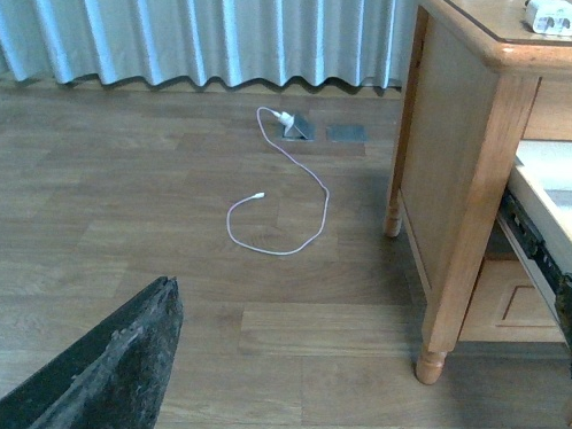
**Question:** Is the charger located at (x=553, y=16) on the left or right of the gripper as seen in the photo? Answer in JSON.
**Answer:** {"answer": "right"}

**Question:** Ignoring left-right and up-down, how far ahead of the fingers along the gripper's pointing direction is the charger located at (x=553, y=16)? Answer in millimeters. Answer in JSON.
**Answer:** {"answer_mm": 347}

